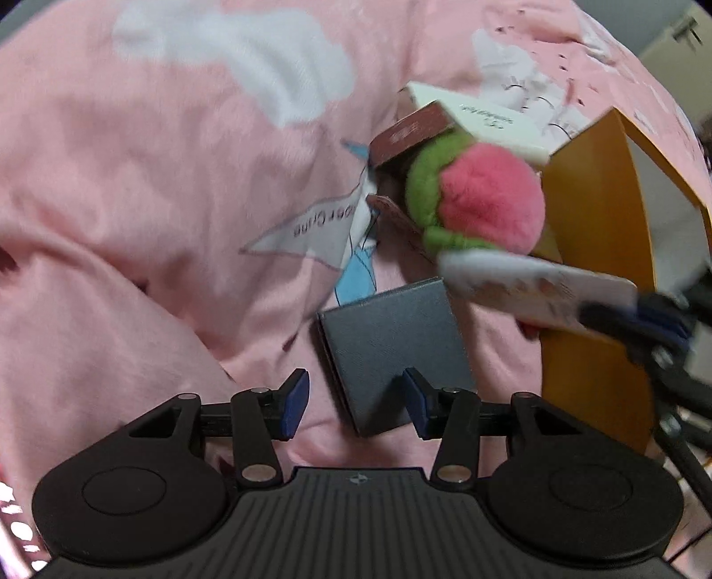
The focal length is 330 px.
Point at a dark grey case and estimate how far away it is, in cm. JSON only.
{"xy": [392, 343], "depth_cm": 17.5}
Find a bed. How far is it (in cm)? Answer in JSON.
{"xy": [156, 201], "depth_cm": 9.3}
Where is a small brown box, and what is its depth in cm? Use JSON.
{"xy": [410, 134], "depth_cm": 18.0}
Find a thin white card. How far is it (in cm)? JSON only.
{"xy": [534, 290], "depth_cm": 14.2}
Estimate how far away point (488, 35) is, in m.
0.255
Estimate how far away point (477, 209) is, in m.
0.167
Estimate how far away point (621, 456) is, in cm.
4.9
